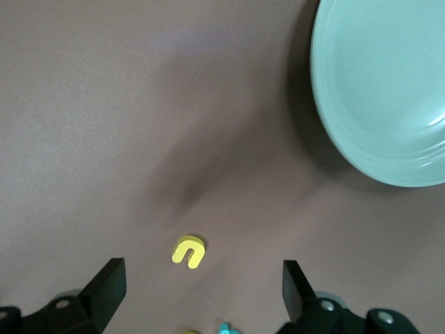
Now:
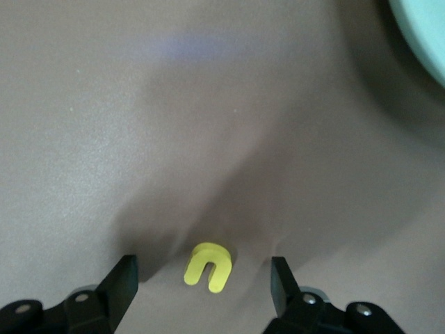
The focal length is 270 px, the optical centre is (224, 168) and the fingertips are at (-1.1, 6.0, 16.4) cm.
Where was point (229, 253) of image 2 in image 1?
[203, 243]
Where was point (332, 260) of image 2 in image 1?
[271, 250]
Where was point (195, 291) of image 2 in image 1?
[179, 267]
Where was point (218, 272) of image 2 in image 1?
[195, 255]
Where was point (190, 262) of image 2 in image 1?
[177, 248]
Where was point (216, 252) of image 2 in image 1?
[195, 242]
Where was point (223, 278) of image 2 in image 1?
[198, 259]
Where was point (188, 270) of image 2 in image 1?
[175, 253]
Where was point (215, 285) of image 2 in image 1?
[192, 263]
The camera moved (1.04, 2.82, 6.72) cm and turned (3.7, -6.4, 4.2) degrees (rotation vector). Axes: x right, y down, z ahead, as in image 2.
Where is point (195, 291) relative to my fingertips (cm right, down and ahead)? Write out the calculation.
Match in image 1: (179, 267)
Lens distortion: small
Without the rotation = (179, 267) rotated by (-3.7, 6.4, -4.2) degrees = (217, 288)
Disparity in x = 217 - 195 = 22 px
Pixels from centre = 217 - 224 = -7 px
Depth = (focal length * move right - pixels from centre * move ahead) / disparity = (270 * 1.04 - (-7) * 6.72) / 22 = (280.8 - (-47.04)) / 22 = 327.84 / 22 = 14.9 cm
Right of the camera = (x - centre x) * depth / focal length = (195 - 224) * 14.9 / 270 = -1.6 cm
Down from the camera = (y - centre y) * depth / focal length = (291 - 168) * 14.9 / 270 = 6.8 cm
Offset = (right, down, depth) - fingertips = (-1.6, 6.8, 14.9) - (-1.1, 6.0, 16.4) = (-0.5, 0.8, -1.5) cm
Is that point where the fingertips would close? yes
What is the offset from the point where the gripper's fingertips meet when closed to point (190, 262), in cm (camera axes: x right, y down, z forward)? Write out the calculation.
Match in image 1: (177, 248)
Lens distortion: small
Without the rotation = (177, 248) rotated by (-3.7, 6.4, -4.2) degrees = (214, 268)
Disparity in x = 214 - 190 = 24 px
Pixels from centre = 214 - 224 = -10 px
Depth = (focal length * move right - pixels from centre * move ahead) / disparity = (270 * 1.04 - (-10) * 6.72) / 24 = (280.8 - (-67.2)) / 24 = 348 / 24 = 14.5 cm
Right of the camera = (x - centre x) * depth / focal length = (190 - 224) * 14.5 / 270 = -1.8 cm
Down from the camera = (y - centre y) * depth / focal length = (262 - 168) * 14.5 / 270 = 5.0 cm
Offset = (right, down, depth) - fingertips = (-1.8, 5.0, 14.5) - (-1.1, 6.0, 16.4) = (-0.7, -1.0, -1.9) cm
Is that point where the fingertips would close? maybe
